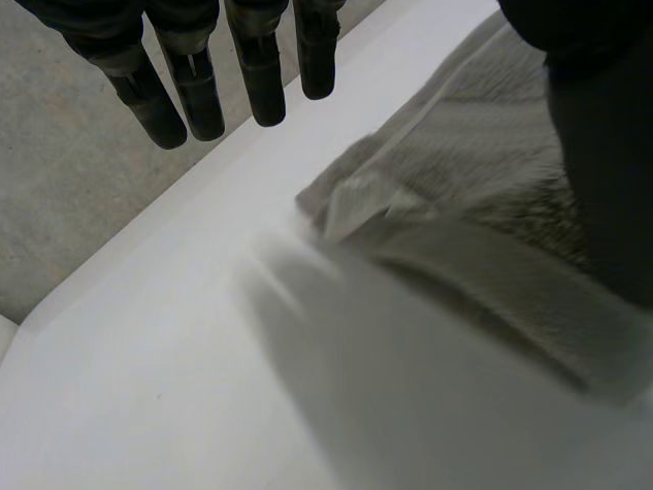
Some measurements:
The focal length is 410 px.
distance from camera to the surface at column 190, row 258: 330 mm.
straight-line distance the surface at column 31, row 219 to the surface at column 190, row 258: 366 mm.
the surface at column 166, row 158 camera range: 598 mm.
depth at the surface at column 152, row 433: 193 mm.
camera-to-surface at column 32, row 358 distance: 400 mm.
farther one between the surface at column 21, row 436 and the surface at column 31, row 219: The surface at column 31, row 219.
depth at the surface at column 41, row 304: 558 mm.
